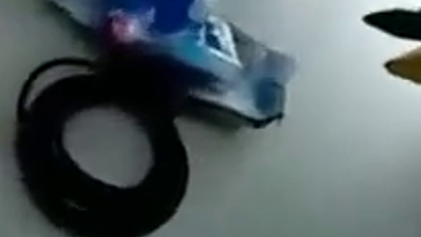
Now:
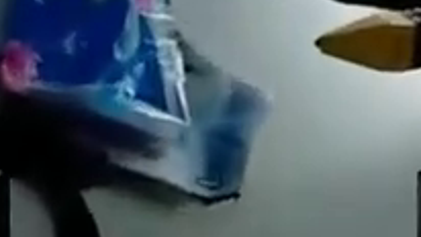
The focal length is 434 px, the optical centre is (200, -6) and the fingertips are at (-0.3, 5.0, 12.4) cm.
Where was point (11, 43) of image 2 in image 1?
[114, 11]
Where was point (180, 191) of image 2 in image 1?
[240, 115]
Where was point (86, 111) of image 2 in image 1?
[173, 58]
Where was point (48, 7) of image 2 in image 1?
out of view
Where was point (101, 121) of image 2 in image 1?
[183, 66]
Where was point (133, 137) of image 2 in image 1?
[205, 78]
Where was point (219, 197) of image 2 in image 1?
[267, 119]
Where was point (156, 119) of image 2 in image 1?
[223, 63]
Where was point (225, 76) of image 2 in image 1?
[261, 46]
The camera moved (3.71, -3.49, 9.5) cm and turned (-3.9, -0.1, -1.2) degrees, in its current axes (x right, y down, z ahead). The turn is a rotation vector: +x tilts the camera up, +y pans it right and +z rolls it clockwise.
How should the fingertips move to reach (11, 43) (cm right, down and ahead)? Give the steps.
Same point in image 1: (114, 11)
Lens distortion: too large to triangulate
Estimated depth: about 21.4 cm
Right of the camera: about -10.1 cm
Down from the camera: about 2.6 cm
Offset = (right, down, depth) - fingertips = (-10.1, 2.6, 21.4) - (-0.3, 5.0, 12.4) = (-9.8, -2.4, 9.0) cm
Would closing now pinch that exact spot? no
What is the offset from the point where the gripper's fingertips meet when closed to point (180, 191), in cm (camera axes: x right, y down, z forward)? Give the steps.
Same point in image 1: (240, 115)
Lens distortion: too large to triangulate
Estimated depth: about 20.7 cm
Right of the camera: about -1.0 cm
Down from the camera: about 10.1 cm
Offset = (right, down, depth) - fingertips = (-1.0, 10.1, 20.7) - (-0.3, 5.0, 12.4) = (-0.7, 5.1, 8.3) cm
Would closing now pinch that exact spot? no
